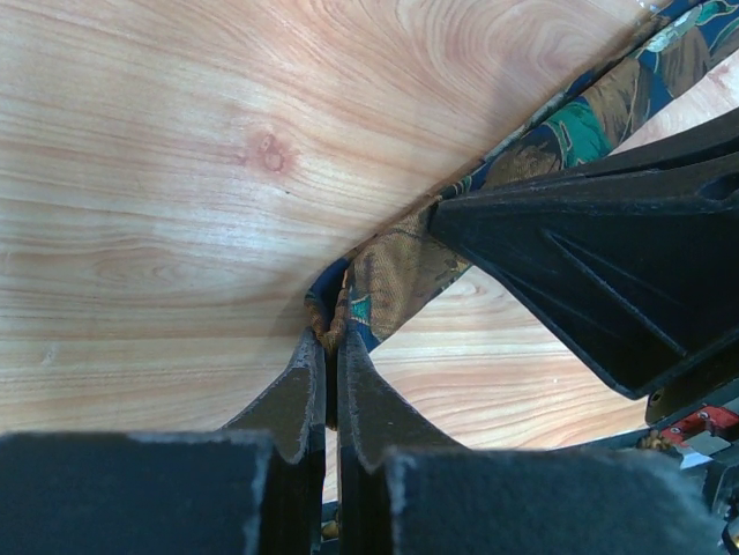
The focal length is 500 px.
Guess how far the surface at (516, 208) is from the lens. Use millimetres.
Approx. 144 mm.
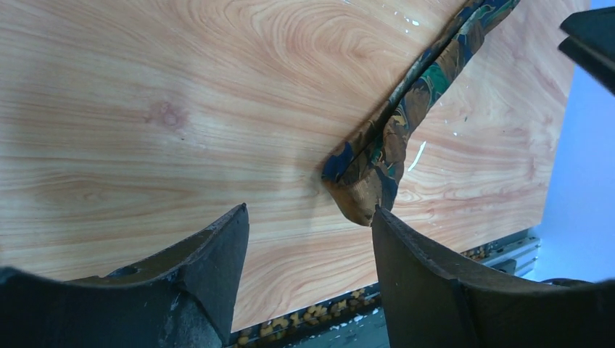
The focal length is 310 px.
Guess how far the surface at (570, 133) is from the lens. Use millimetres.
Approx. 647 mm.
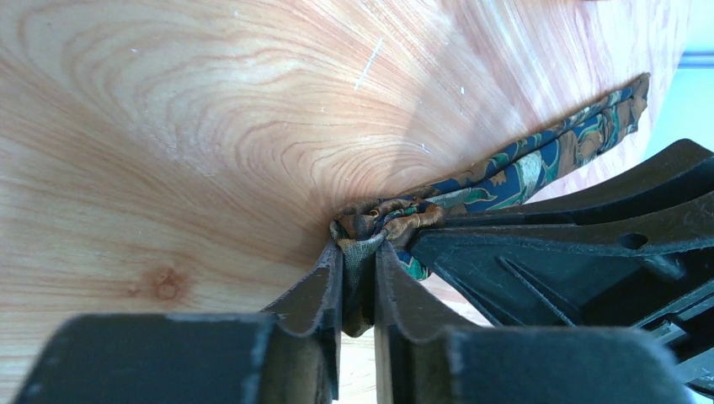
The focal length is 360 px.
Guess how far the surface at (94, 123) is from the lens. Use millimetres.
Approx. 85 mm.
